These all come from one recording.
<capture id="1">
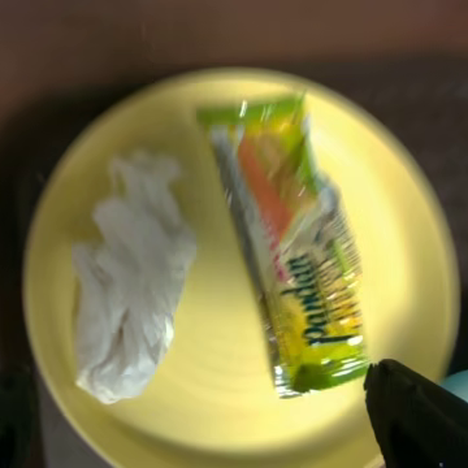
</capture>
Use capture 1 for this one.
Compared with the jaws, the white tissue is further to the left in the image.
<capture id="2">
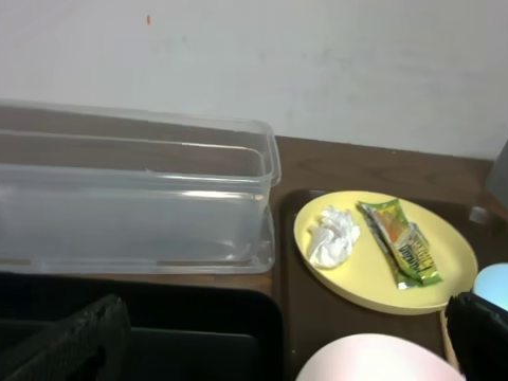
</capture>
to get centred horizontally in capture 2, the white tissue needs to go left.
